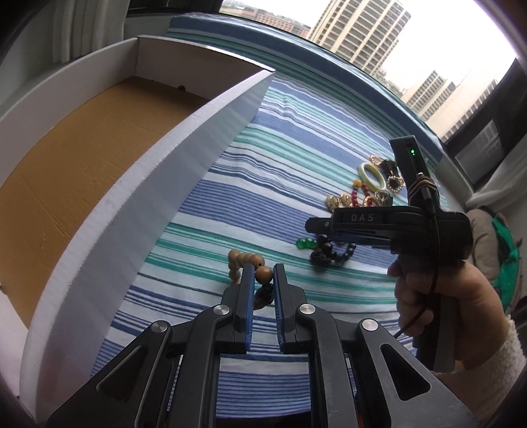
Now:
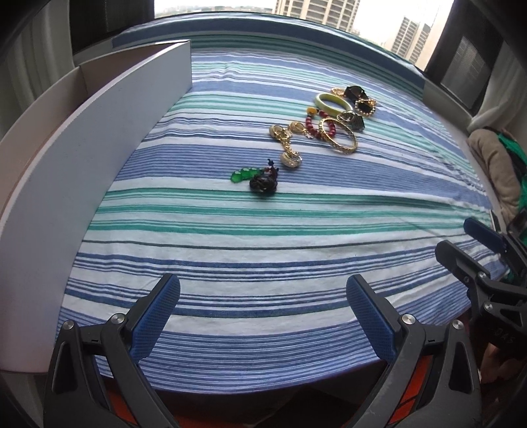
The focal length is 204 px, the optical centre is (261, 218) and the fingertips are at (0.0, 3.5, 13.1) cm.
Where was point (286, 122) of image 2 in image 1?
[338, 192]
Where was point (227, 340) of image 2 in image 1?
[282, 378]
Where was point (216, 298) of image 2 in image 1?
[279, 347]
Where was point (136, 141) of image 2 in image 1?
[204, 170]
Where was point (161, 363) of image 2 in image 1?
[229, 397]
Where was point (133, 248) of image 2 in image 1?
[210, 299]
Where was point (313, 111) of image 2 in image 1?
[358, 184]
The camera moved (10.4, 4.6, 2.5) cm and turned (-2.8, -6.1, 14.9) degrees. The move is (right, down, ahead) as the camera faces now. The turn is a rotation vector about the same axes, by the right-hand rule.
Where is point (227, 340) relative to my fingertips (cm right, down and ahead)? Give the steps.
Match in image 1: (282, 378)
Lens distortion: too large to triangulate
Depth by eye: about 13.3 cm
Right of the camera: about -2.6 cm
Down from the camera: about 9.3 cm
Offset = (right, down, depth) - fingertips = (-2.6, 9.3, 13.3) - (0.0, 3.5, 13.1) = (-2.6, 5.8, 0.2) cm
Would the fingertips close on that exact spot? no
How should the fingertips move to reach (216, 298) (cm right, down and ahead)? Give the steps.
Match in image 1: (279, 347)
Lens distortion: too large to triangulate
Depth by eye: about 14.9 cm
Right of the camera: about -3.5 cm
Down from the camera: about 6.3 cm
Offset = (right, down, depth) - fingertips = (-3.5, 6.3, 14.9) - (0.0, 3.5, 13.1) = (-3.5, 2.8, 1.8) cm
Would the fingertips close on that exact spot? no
